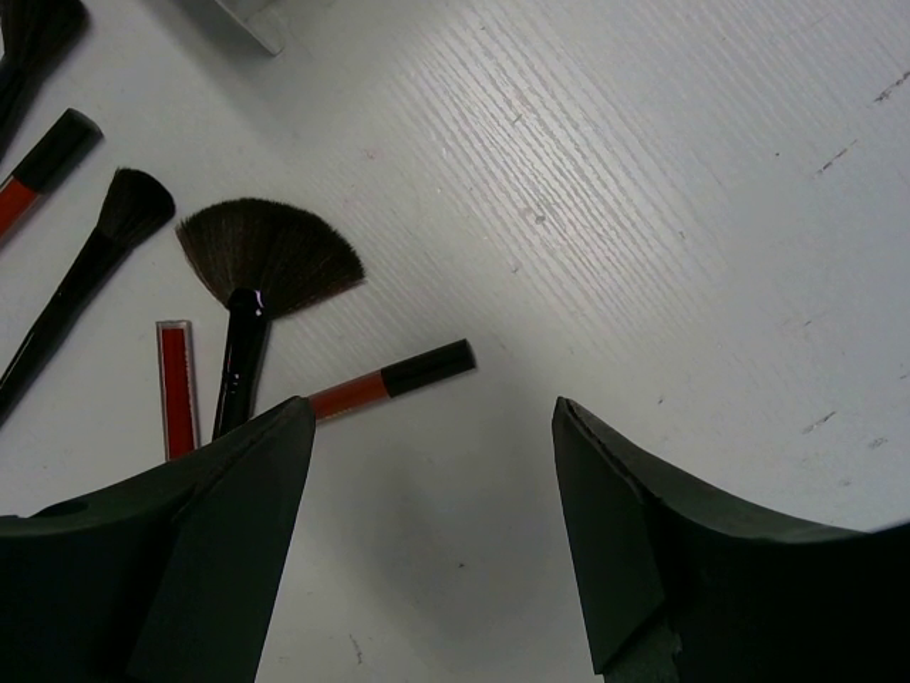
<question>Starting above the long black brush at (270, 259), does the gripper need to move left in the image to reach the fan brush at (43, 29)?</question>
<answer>yes</answer>
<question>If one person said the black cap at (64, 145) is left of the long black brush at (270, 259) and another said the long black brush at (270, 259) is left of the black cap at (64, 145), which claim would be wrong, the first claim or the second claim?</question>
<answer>the second claim</answer>
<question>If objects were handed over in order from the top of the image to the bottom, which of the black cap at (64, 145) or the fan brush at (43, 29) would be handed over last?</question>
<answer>the black cap</answer>
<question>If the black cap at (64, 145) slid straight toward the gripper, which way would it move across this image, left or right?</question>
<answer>right</answer>
